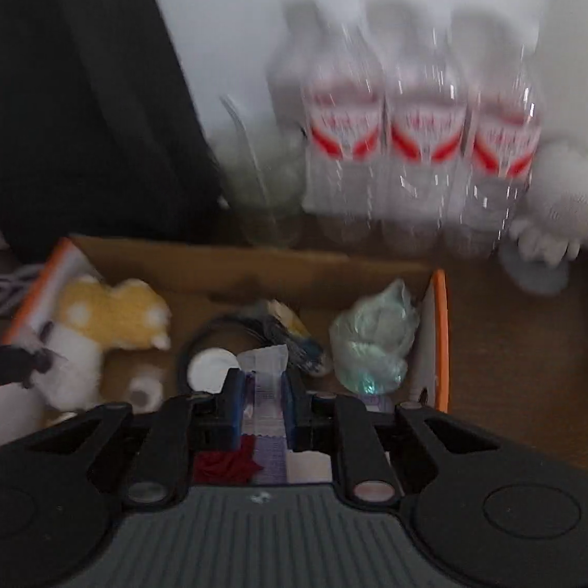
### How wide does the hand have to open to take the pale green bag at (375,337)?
around 7.0 cm

